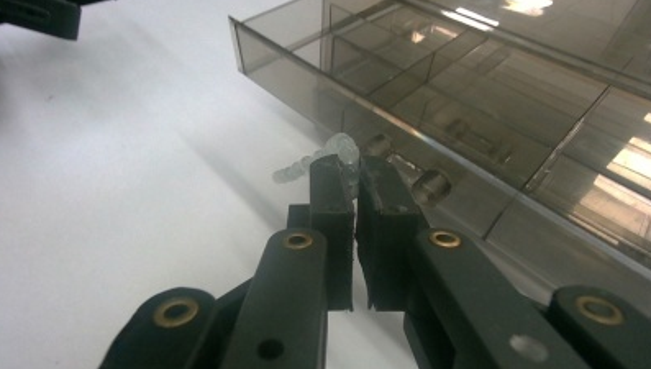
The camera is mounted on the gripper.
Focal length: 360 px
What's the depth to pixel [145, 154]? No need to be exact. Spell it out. Two hundred forty-five millimetres
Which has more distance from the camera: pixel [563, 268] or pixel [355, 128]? Pixel [355, 128]
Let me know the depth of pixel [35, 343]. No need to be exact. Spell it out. One hundred sixty-two millimetres
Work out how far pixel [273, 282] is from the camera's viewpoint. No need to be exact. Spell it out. Sixty-two millimetres
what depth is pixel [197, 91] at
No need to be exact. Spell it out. Two hundred ninety-eight millimetres
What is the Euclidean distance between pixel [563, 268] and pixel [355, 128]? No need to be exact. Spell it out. Eighty-seven millimetres
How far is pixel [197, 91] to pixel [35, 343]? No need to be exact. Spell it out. Two hundred five millimetres
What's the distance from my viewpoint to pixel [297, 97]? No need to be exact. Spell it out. One hundred sixty-six millimetres
